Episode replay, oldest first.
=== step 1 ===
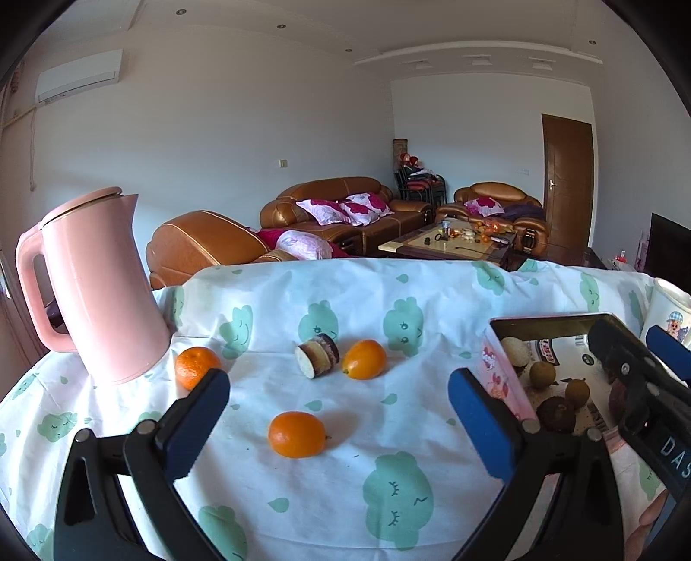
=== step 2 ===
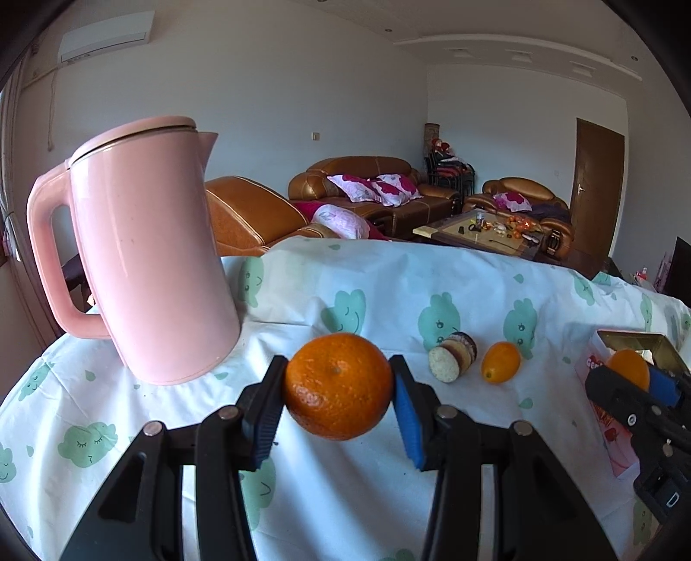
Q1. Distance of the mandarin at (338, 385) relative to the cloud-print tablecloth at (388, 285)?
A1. Approximately 0.18 m.

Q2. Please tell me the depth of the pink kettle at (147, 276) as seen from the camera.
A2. Approximately 0.16 m.

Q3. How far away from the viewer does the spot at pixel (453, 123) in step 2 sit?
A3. Approximately 3.41 m.

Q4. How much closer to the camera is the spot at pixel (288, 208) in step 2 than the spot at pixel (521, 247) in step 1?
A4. 1.54 m.

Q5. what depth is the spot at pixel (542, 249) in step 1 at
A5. Approximately 2.46 m.

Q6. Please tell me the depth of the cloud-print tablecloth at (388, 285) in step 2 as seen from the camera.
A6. Approximately 0.26 m.

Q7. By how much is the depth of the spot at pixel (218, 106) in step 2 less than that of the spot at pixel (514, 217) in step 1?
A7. 1.12 m.

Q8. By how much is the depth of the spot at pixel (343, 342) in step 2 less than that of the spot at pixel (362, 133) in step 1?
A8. 3.30 m.

